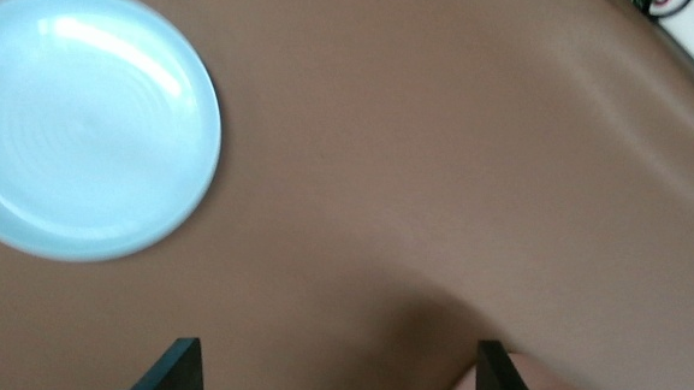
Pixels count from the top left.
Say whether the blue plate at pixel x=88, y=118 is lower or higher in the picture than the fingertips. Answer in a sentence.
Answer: In the picture, the blue plate at pixel x=88, y=118 appears higher than the fingertips.
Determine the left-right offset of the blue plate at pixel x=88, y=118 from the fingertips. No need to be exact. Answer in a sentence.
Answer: The left-right offset of the blue plate at pixel x=88, y=118 with respect to the end effector is 19 centimetres to the left.
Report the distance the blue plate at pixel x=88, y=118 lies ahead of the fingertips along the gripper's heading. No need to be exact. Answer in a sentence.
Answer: Looking down the gripper's axis, the fingertips are behind the blue plate at pixel x=88, y=118 by 18 centimetres.
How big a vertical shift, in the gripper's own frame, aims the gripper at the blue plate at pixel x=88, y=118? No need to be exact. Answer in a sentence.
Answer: In the end effector frame, the vertical misalignment between the approach axis and the blue plate at pixel x=88, y=118 is 10 centimetres up.
